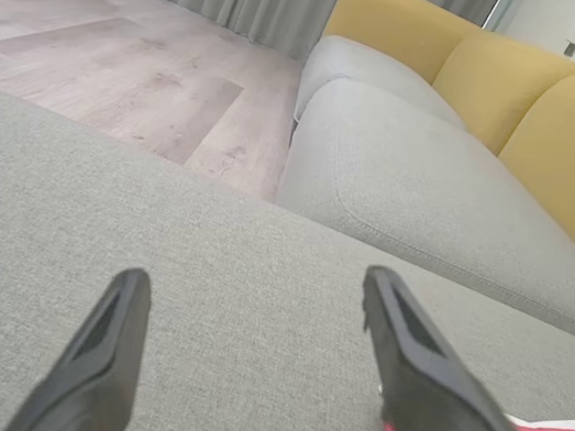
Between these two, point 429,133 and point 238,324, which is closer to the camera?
point 238,324

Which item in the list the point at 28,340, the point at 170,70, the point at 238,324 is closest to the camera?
the point at 28,340

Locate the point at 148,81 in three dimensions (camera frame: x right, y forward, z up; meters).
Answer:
(-0.507, 1.960, 0.488)

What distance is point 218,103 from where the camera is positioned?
2075 millimetres

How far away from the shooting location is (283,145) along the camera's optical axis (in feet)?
6.475

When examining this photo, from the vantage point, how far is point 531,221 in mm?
1013

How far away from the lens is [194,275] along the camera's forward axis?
364 millimetres

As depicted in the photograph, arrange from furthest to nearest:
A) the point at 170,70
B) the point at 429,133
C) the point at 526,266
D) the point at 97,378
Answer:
the point at 170,70 → the point at 429,133 → the point at 526,266 → the point at 97,378

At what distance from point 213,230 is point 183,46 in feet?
8.061

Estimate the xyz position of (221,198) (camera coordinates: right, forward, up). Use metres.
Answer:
(-0.062, 0.502, 0.016)

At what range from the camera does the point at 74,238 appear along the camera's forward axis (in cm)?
34.4

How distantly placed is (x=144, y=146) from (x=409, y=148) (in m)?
0.741

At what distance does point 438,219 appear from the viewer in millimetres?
797

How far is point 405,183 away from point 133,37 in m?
1.931

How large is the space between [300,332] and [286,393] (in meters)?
0.058

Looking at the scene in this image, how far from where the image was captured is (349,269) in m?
0.471

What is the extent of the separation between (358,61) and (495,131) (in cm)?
59.8

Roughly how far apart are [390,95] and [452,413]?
1.574 meters

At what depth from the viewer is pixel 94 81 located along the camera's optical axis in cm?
171.9

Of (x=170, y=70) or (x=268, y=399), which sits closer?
(x=268, y=399)

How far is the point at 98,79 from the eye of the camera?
175.5 centimetres

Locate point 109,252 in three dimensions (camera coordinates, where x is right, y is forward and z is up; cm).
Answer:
(-11.7, 34.7, -2.4)

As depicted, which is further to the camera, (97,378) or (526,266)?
(526,266)
